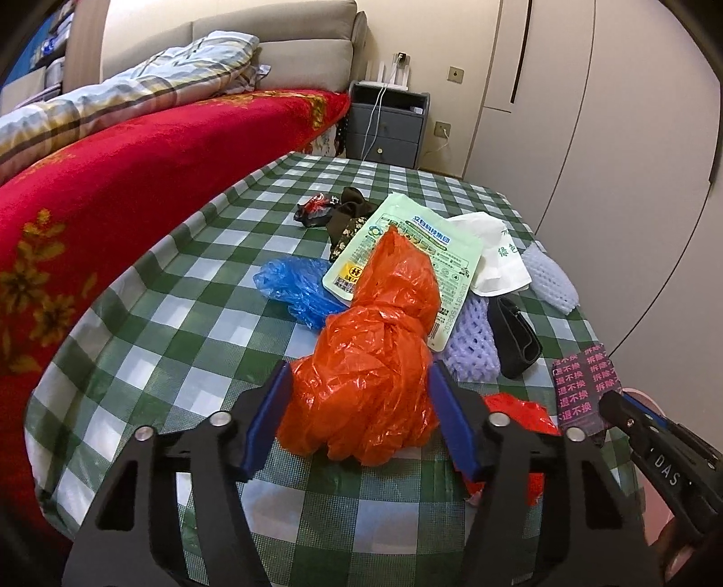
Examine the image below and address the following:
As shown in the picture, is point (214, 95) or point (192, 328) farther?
point (214, 95)

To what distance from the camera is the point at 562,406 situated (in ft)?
0.519

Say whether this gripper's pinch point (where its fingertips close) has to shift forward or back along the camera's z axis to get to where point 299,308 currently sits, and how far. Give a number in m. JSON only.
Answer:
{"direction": "forward", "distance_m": 0.058}

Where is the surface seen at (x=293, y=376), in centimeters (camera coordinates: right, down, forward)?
(-3.0, 3.5, 11.4)

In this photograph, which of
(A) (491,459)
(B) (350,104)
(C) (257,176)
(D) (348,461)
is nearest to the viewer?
(A) (491,459)

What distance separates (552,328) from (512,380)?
0.326 ft

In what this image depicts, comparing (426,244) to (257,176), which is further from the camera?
(257,176)

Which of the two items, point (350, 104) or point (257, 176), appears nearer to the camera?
point (257, 176)

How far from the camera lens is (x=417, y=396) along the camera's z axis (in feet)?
0.361

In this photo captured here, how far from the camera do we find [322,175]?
0.452 meters

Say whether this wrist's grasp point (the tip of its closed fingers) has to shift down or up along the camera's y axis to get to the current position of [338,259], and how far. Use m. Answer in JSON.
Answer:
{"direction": "up", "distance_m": 0.060}

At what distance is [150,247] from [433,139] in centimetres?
151.4

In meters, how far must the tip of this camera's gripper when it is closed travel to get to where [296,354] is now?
0.067

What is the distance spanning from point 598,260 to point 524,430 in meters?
0.576

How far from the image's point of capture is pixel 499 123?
3.061 feet

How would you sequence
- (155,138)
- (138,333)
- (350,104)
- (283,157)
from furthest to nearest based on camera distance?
(350,104), (283,157), (155,138), (138,333)

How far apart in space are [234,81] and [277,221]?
932mm

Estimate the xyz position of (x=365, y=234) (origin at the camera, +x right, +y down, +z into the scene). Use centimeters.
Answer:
(0.3, -4.7, 21.3)

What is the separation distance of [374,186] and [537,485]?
0.445 metres

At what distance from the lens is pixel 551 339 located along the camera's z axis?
0.727 ft

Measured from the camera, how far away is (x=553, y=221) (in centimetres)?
59.7

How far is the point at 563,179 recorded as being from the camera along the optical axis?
543mm

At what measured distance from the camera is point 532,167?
0.698m

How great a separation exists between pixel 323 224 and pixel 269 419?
0.854ft

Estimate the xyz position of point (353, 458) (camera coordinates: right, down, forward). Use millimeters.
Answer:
(-5, 90, 134)

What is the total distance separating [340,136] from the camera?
98.2cm

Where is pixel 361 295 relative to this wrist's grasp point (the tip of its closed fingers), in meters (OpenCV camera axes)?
(0.000, -0.034, 0.020)
